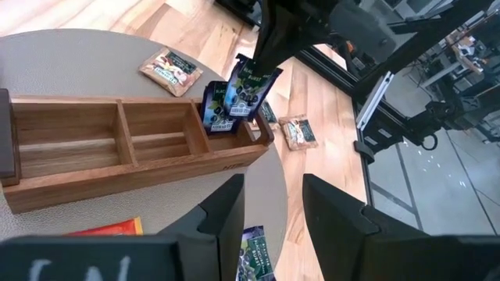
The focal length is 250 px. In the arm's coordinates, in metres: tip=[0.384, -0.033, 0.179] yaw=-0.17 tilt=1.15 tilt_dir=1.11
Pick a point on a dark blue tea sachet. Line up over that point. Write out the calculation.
Dark blue tea sachet: pixel (249, 84)
Going straight down, the gripper lands at: (156, 274)
Error right in the image ≈ 0.027 m
Error up in the image ≈ 0.168 m
Image right, in the arm's axes = (cos(yaw), sin(yaw)) = (cos(-0.17), sin(-0.17)) = (0.986, -0.169)
Image up, in the arm's axes = (-sin(yaw), cos(yaw)) = (0.169, 0.986)
Move = error right * image right + error up * image up = 0.027 * (0.986, -0.169) + 0.168 * (0.169, 0.986) = (0.055, 0.161) m
Target = tip + move = (0.384, -0.033) + (0.055, 0.161) = (0.439, 0.128) m
Distance to move = sqrt(0.055^2 + 0.161^2) = 0.170 m
Lined up to begin with (within 0.02 m)? 0.170 >= 0.02, so no
